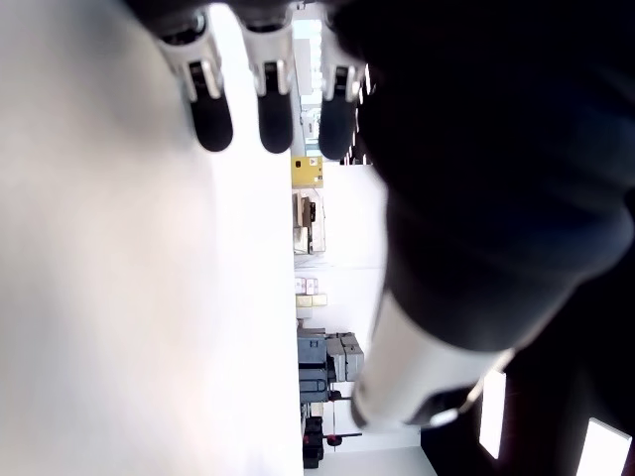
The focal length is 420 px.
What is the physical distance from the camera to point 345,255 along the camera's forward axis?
4.105m

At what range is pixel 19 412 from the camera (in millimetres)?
42

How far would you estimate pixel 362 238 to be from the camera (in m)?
4.089

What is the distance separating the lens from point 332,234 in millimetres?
4110

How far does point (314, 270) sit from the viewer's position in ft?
13.543

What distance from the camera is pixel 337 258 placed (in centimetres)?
411.2

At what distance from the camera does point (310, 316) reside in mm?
4144

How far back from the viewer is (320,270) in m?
4.125

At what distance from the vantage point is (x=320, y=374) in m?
3.492
